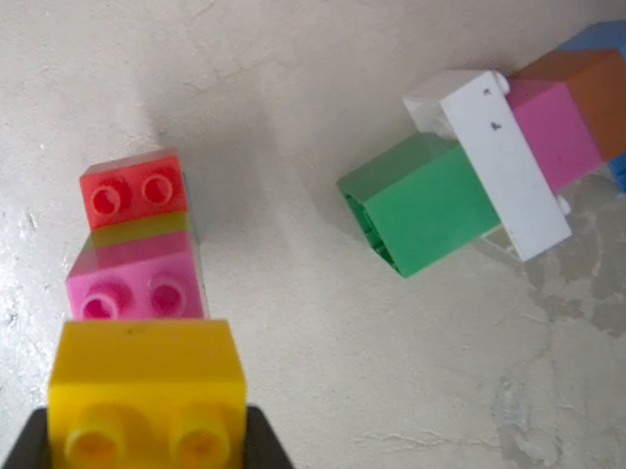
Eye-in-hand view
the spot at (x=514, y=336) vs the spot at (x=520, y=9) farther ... spot at (x=514, y=336)
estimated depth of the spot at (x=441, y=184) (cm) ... 20.7
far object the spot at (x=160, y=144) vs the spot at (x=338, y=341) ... spot at (x=338, y=341)
